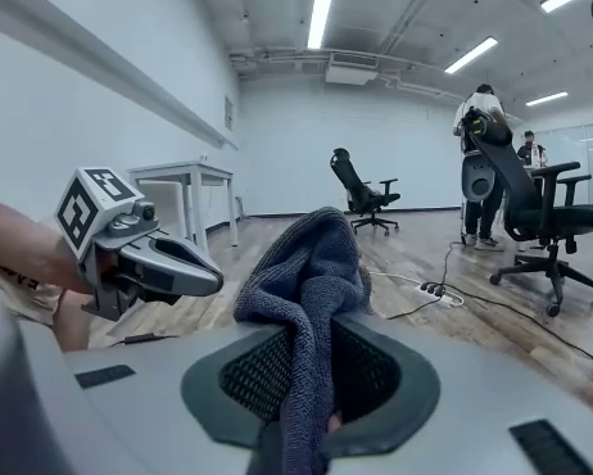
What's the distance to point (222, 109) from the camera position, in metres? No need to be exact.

I'd estimate 2.65 metres.

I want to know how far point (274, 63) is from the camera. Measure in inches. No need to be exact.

110 inches.

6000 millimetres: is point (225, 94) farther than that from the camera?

no

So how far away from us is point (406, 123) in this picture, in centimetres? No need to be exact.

I'd say 331 centimetres.

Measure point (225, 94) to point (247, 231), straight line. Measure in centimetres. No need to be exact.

It comes to 232 centimetres.

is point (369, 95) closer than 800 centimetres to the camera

yes

